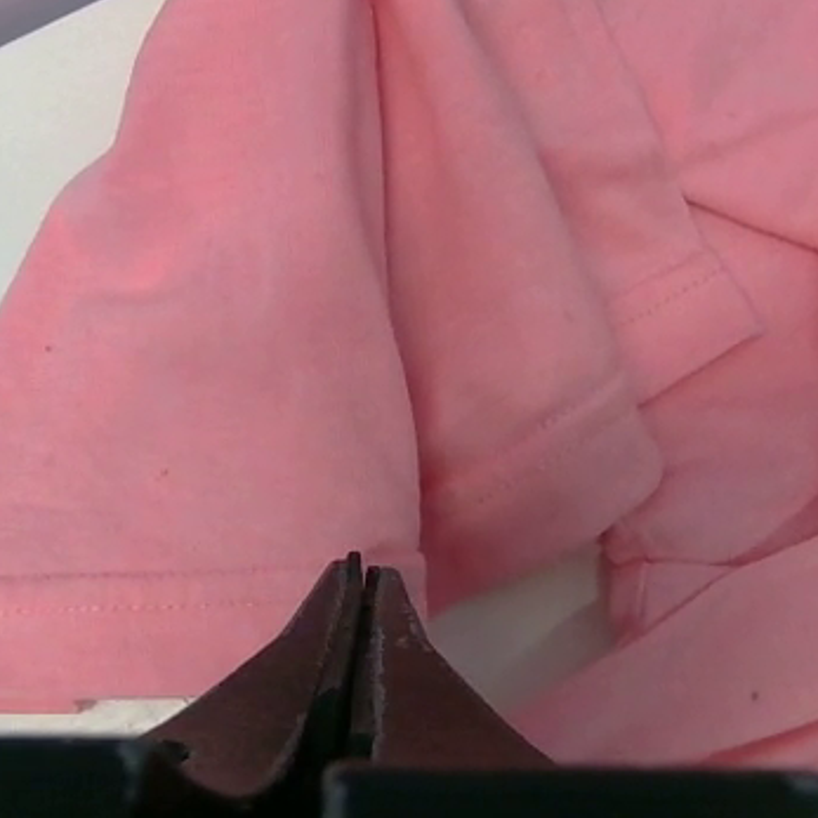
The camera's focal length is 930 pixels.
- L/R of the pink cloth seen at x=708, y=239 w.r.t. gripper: right
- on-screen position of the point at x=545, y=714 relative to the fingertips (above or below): below
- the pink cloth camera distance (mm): 196
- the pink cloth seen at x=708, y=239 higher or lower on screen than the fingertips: higher
